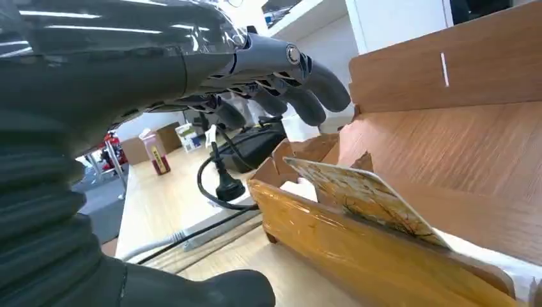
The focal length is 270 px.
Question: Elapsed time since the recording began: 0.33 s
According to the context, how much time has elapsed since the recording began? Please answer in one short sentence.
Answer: The elapsed time since the recording began is 0.33 s.

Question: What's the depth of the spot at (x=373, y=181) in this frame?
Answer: 3 inches

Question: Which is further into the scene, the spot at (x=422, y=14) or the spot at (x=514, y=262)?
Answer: the spot at (x=422, y=14)

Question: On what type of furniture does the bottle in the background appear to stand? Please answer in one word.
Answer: Table

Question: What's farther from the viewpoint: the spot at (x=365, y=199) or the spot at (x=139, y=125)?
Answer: the spot at (x=139, y=125)

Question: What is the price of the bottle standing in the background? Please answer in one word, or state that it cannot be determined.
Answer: Indeterminable

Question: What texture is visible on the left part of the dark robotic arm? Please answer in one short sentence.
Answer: It has a ribbed texture with parallel ridges.

